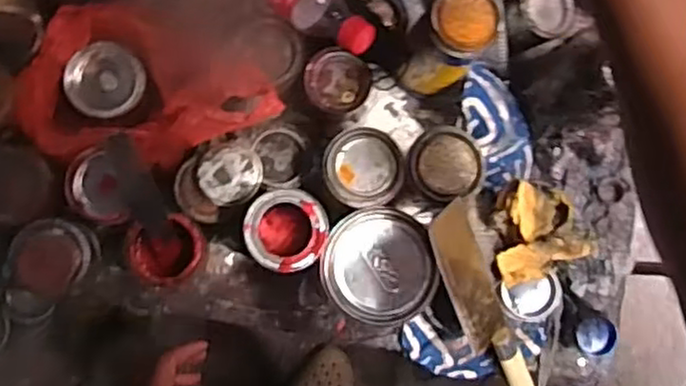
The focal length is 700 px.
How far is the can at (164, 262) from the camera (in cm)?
69.7
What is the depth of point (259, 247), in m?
0.647
